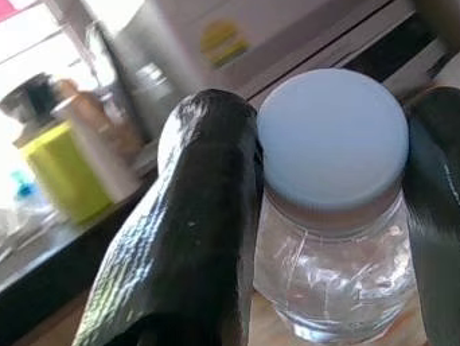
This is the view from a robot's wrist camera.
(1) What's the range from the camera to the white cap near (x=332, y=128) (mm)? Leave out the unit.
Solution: 98
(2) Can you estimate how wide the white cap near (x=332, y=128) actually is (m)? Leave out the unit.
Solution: 0.025
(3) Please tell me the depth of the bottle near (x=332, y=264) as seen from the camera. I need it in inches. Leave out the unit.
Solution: 4.4
